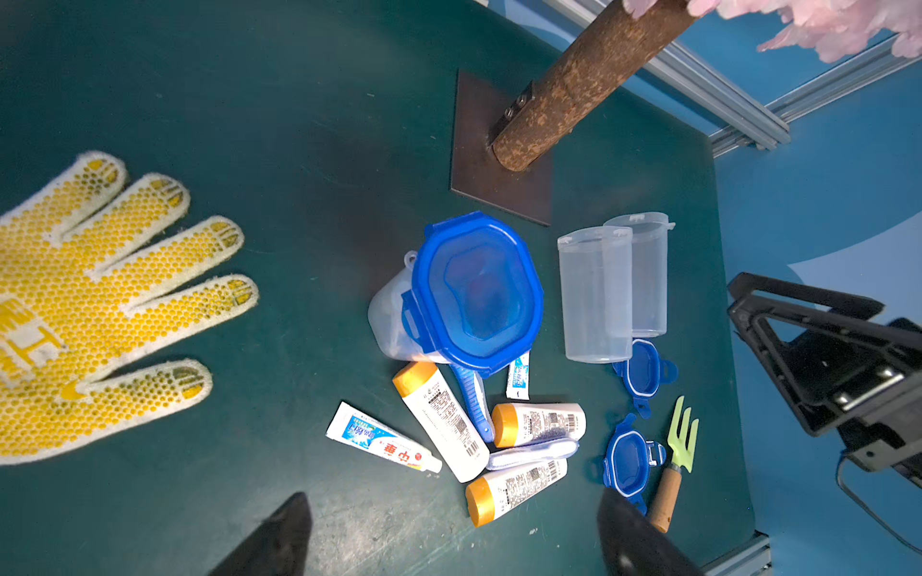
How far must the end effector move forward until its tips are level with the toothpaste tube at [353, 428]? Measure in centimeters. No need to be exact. I'd say 14 cm.
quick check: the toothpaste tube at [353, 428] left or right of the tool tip Left, as far as I can tell.
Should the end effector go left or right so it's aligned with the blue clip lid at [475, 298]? Looks like right.
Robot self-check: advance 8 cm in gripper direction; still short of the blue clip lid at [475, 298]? yes
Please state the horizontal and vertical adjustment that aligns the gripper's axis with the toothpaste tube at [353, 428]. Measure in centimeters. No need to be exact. Move 9 cm left and 12 cm down.
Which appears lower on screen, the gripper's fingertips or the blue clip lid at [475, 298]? In the image, the gripper's fingertips appear lower than the blue clip lid at [475, 298].
